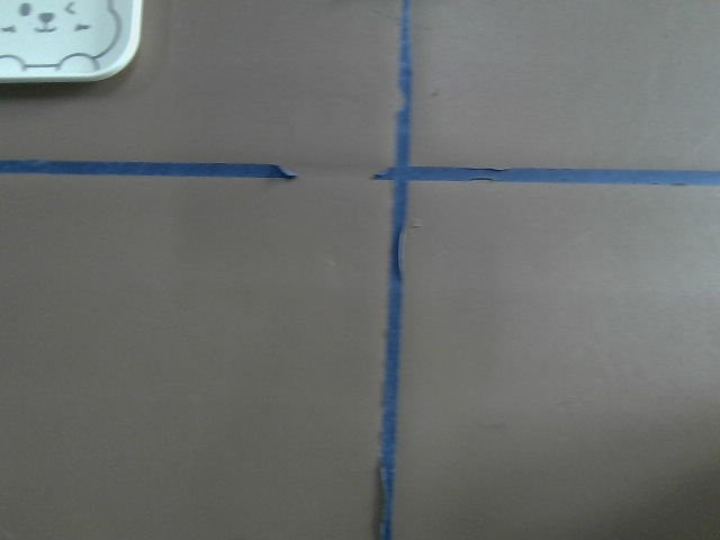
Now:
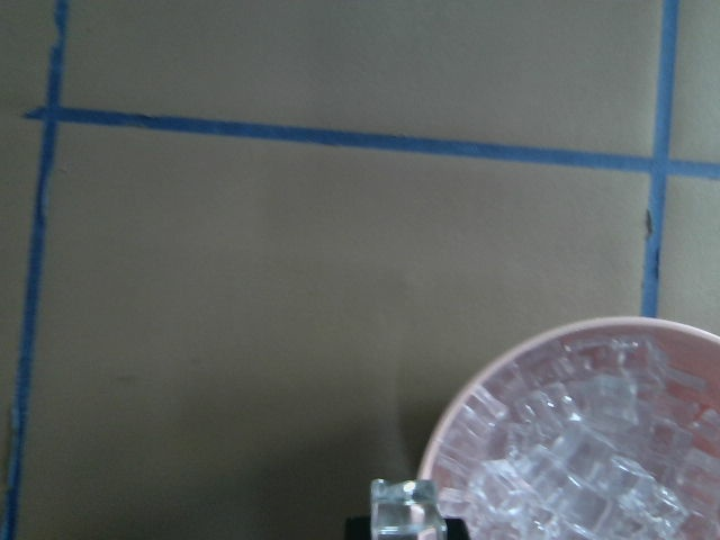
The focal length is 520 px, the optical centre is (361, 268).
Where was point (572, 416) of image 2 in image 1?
out of view
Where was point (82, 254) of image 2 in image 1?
[442, 307]
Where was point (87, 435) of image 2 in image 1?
[460, 489]
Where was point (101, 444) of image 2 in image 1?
[476, 497]
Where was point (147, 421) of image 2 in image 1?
[522, 470]
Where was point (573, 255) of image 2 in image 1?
out of view
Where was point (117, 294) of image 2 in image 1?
[481, 344]
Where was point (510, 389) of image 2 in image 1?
out of view
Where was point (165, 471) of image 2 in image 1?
[544, 521]
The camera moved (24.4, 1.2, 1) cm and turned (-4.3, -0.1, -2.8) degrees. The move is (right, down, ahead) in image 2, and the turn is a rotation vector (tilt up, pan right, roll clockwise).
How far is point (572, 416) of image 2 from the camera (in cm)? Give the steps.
In image 1: out of view, so can't triangulate
Depth ≈ 27.5 cm
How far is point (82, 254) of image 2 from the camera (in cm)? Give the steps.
In image 1: (442, 307)
Lens distortion: small
Without the rotation = (442, 307) rotated by (4.3, 0.1, 2.8) degrees = (442, 272)
Disparity in x = 442 - 82 = 360 px
Pixels from centre = 442 - 361 = 81 px
Depth = (focal length * move right - pixels from centre * move ahead) / disparity = (520 * 24.4 - 81 * 1) / 360 = (12688 - 81) / 360 = 12607 / 360 = 35.0 cm
